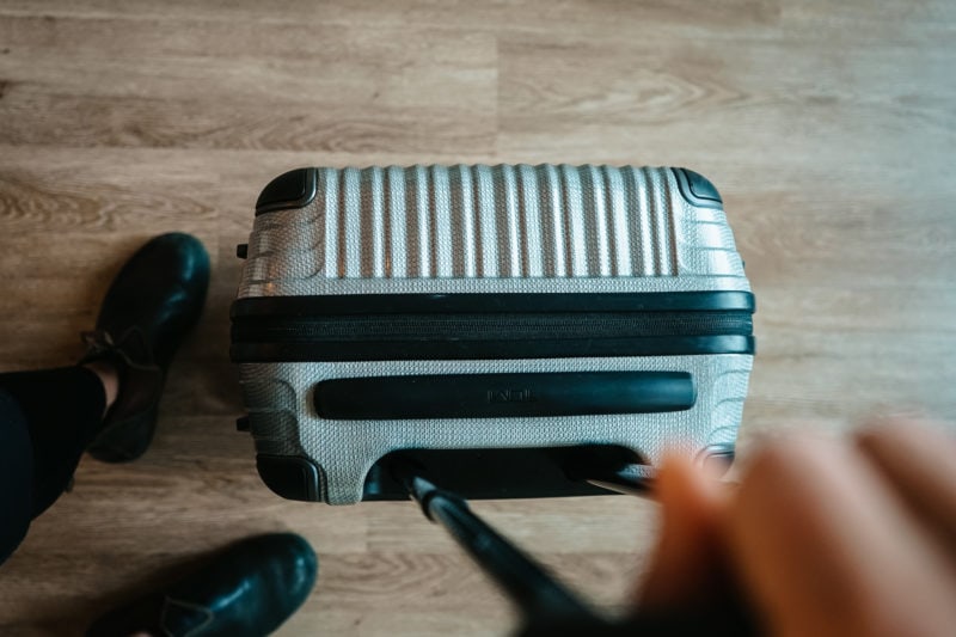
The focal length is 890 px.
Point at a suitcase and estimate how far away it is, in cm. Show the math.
Position in the image: (485, 326)
Endpoints: (234, 341), (751, 312)
Size in the image = √((751 - 234)² + (341 - 312)²) = 518 px
Real size ≈ 41.2 cm
Depth = focal length · real size / size in the image = 890 · 41.2 / 518 = 70.8 cm
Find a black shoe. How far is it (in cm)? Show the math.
Position in the image: (145, 336)
Endpoints: (109, 460), (176, 233)
Size in the image = √((176 - 109)² + (460 - 233)²) = 237 px
Real size ≈ 25.2 cm
Depth = focal length · real size / size in the image = 890 · 25.2 / 237 = 94.6 cm
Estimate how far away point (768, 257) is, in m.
1.028
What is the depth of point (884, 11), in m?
1.066
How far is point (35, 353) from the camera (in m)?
0.974
